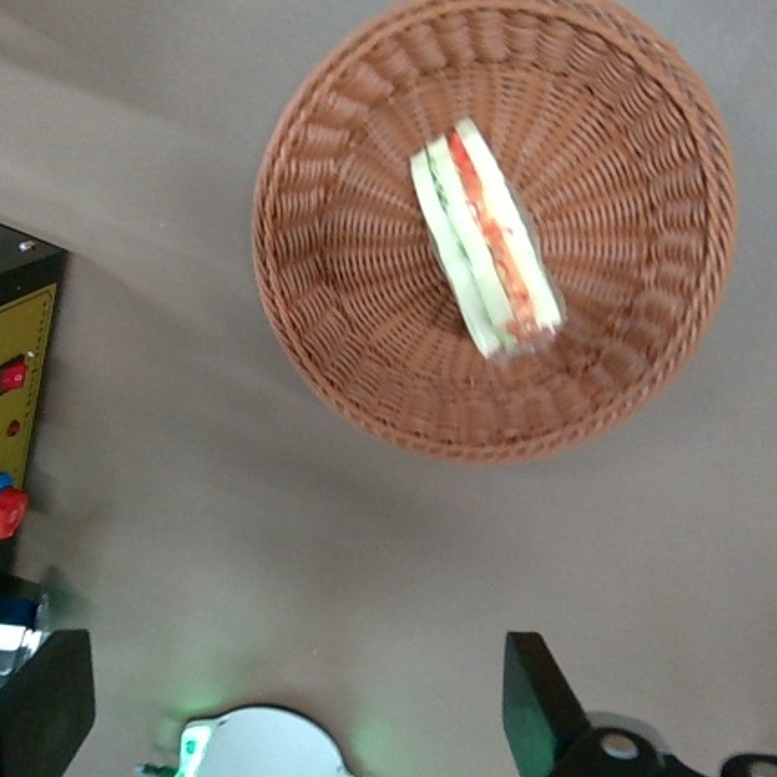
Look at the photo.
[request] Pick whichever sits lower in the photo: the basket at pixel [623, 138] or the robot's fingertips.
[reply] In the photo, the robot's fingertips appear lower than the basket at pixel [623, 138].
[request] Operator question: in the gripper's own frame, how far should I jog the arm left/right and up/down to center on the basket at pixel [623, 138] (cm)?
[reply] Move the gripper 18.1 centimeters right and 17.8 centimeters up.
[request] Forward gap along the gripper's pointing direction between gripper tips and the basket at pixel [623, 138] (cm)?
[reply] The basket is 30.5 centimeters ahead.
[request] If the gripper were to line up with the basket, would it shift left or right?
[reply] Right, no doubt.
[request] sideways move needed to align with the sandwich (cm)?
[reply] Just about 8.7 centimeters right.
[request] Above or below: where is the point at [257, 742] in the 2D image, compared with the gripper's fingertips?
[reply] In the 2D image, the point at [257, 742] is below the gripper's fingertips.
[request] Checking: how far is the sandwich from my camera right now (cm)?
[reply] 39.5 centimeters or so.
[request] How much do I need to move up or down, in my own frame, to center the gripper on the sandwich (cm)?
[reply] Around 10.8 centimeters up, I think.
